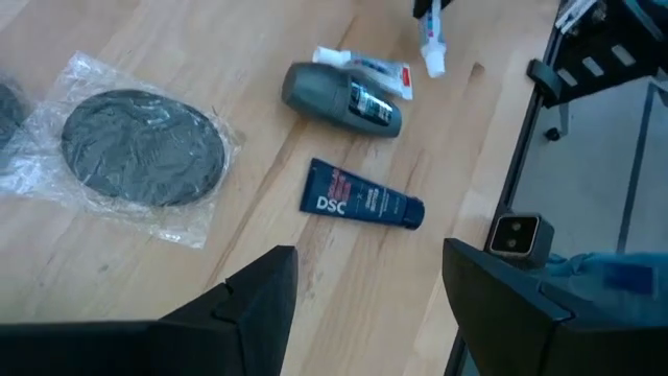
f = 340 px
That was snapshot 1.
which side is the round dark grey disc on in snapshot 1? left
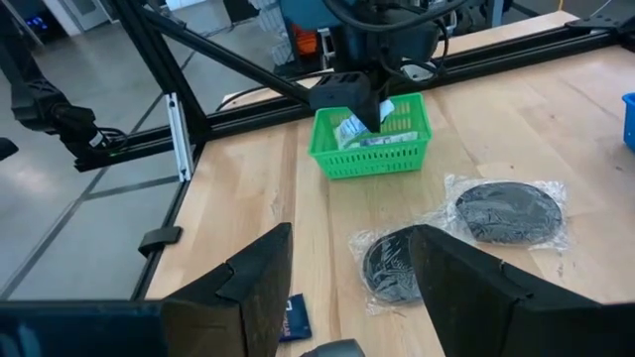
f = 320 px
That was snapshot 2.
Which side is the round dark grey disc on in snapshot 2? right
